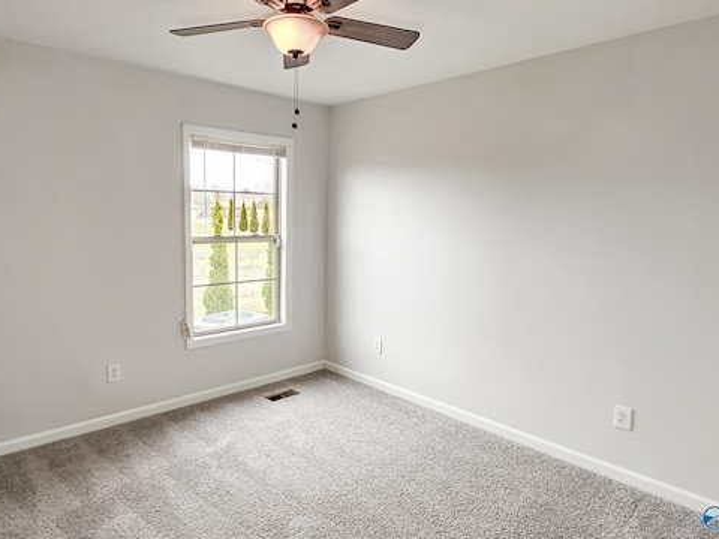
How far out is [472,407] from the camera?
11.2 feet

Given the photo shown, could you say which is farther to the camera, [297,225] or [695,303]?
[297,225]

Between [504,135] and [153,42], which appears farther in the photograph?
[504,135]

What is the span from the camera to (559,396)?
2987 millimetres

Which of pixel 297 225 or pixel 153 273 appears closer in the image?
pixel 153 273

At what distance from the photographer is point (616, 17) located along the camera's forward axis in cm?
238

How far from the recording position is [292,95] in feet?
12.5

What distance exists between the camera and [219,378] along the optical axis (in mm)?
3661

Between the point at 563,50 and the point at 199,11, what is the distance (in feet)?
6.60

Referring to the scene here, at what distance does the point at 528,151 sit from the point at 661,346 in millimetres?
1307

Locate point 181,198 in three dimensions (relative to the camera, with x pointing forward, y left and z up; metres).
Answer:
(3.32, 1.27, 0.51)

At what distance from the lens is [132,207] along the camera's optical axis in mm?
3076

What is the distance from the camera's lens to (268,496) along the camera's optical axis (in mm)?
2404

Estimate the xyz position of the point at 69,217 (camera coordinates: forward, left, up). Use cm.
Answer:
(279, 179, 32)

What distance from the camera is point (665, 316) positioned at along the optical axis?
260 cm

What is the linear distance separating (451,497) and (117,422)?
7.17 ft

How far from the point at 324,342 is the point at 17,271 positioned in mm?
2569

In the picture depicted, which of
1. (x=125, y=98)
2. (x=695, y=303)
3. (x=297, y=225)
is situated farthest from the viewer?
(x=297, y=225)

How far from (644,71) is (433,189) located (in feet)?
4.58

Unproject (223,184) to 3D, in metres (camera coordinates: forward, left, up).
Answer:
(3.64, 1.06, 0.66)

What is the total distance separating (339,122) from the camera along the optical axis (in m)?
4.18

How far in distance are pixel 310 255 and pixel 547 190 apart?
80.4 inches

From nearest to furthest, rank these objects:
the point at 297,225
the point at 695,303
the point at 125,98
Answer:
the point at 695,303
the point at 125,98
the point at 297,225
